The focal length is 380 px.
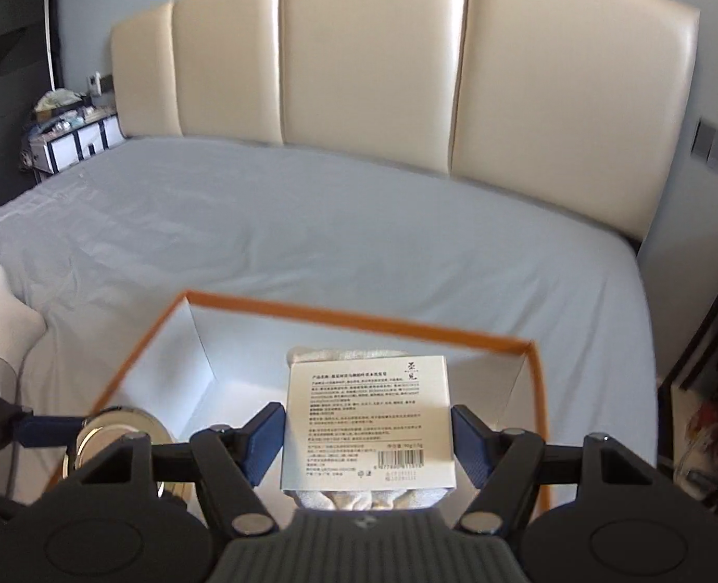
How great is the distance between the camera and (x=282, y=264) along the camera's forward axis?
1.831 feet

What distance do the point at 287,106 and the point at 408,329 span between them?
843 mm

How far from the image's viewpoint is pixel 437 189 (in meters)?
0.768

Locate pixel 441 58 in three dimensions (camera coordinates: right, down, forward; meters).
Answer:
(0.162, -0.476, 0.680)

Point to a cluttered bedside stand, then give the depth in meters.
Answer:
(71, 124), 1.227 meters

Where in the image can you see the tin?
(115, 426)

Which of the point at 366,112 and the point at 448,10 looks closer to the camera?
the point at 448,10

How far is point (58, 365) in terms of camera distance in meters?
0.393

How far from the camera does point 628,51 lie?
0.475 m

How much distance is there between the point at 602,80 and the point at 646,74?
0.092 m

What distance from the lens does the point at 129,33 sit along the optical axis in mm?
1020

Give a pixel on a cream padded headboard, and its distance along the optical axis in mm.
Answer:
(375, 72), 766 mm

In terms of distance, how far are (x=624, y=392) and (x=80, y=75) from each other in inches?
97.14

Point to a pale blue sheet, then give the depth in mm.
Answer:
(323, 228), 639 mm

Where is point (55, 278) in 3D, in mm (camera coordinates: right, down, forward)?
(-545, -33, 548)

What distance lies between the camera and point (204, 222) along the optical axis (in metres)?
0.672

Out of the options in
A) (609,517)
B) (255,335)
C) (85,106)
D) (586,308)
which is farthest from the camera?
(85,106)

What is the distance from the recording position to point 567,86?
0.582 meters

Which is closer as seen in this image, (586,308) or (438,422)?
(438,422)

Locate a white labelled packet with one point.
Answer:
(367, 420)

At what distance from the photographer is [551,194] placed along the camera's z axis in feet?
2.359

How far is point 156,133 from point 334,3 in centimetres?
86.6
